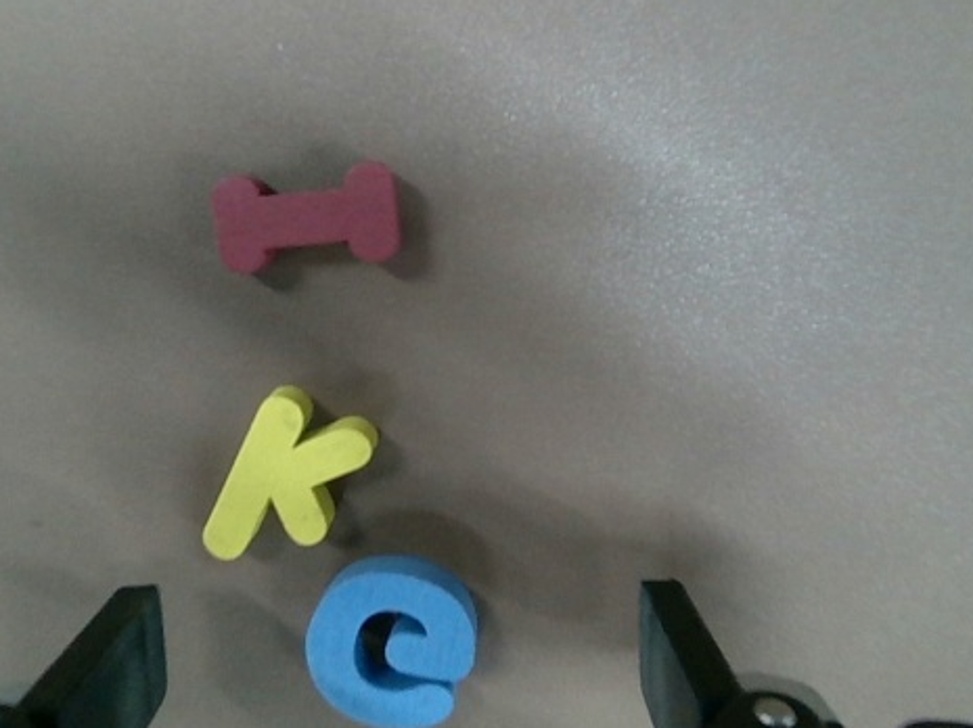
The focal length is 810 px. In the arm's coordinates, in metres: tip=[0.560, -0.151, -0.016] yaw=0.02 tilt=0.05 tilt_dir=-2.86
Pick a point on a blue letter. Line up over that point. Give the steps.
Blue letter: at (406, 693)
Where the gripper would land: (403, 595)
Offset right in the picture ~ 0.003 m
Offset up in the picture ~ -0.008 m
Picture right, in the arm's axes = (cos(yaw), sin(yaw)) = (cos(0.02), sin(0.02)) = (1.000, 0.020)
Picture up, in the arm's axes = (-sin(yaw), cos(yaw)) = (-0.020, 1.000)
Move = offset right * picture right + offset up * picture up = 0.003 * (1.000, 0.020) + (-0.008) * (-0.020, 1.000) = (0.003, -0.008) m
Goal = tip + move = (0.560, -0.151) + (0.003, -0.008) = (0.563, -0.159) m
Distance to move = sqrt(0.003**2 + (-0.008)**2) = 0.009 m
Lined up to begin with (within 0.02 m)? 0.009 < 0.02, so yes
